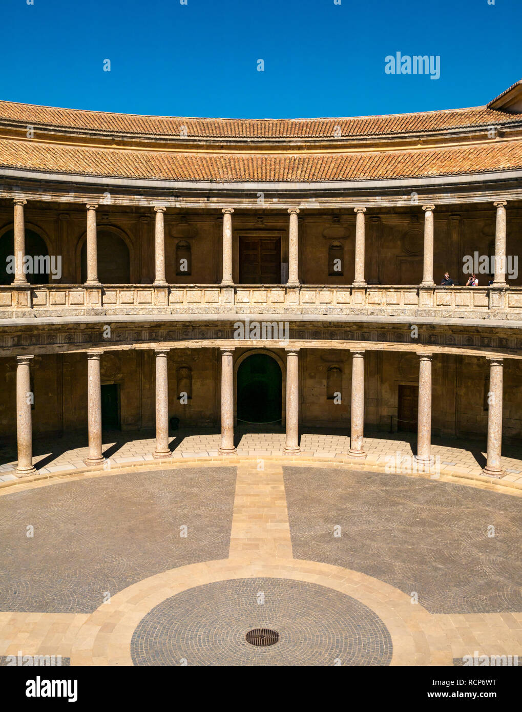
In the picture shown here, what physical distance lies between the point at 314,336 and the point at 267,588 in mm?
13088

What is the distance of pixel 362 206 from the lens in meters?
25.4

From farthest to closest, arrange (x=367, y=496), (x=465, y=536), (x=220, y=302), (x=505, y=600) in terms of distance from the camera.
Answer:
1. (x=220, y=302)
2. (x=367, y=496)
3. (x=465, y=536)
4. (x=505, y=600)

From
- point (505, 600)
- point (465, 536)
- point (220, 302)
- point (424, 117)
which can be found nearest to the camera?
point (505, 600)

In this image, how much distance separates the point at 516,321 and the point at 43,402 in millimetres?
21230

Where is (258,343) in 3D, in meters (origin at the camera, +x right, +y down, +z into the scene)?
(-0.09, -0.54, 26.44)

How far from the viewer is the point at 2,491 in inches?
893

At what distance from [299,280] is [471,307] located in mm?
9536

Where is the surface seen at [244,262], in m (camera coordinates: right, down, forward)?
(-0.82, -4.73, 30.77)

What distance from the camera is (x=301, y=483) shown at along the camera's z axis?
78.1ft

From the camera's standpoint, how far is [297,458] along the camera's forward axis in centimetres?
2683

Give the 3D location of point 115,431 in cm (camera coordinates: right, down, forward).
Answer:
(-748, 385, 3133)

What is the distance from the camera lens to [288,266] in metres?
29.9

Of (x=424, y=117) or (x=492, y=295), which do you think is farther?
(x=424, y=117)

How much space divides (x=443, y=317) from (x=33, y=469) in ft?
56.6

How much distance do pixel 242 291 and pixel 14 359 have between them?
35.8 feet

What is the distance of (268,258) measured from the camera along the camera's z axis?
101 ft

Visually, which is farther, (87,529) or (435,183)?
(435,183)

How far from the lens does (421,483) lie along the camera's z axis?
23984mm

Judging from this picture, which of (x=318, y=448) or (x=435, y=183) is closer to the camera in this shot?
(x=435, y=183)

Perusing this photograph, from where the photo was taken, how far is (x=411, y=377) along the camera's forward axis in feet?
99.5

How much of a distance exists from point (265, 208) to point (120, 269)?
8446mm

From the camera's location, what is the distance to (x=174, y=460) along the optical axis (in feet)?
86.6
